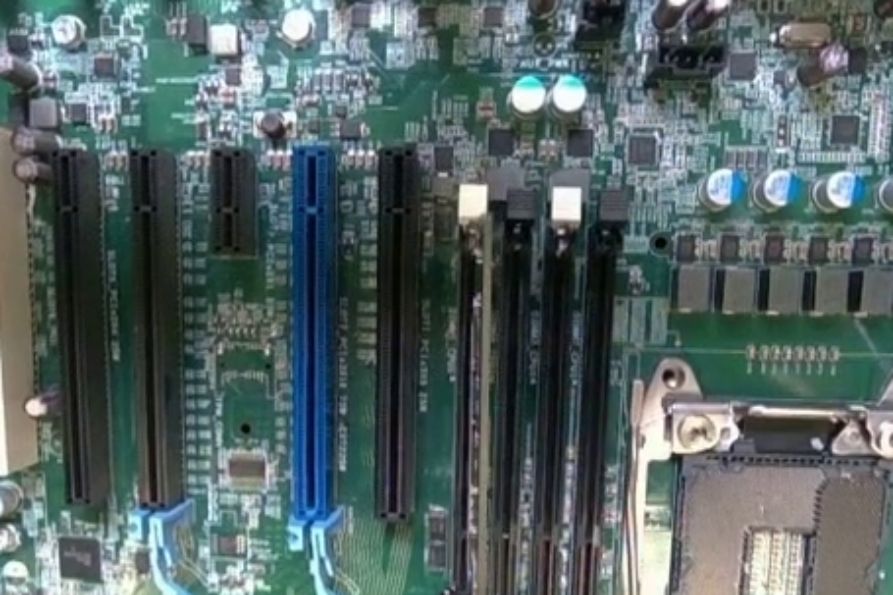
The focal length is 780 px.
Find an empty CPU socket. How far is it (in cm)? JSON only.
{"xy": [784, 558], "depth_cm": 19.0}
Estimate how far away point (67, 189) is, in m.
0.187
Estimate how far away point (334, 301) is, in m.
0.192
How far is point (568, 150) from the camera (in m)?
0.184
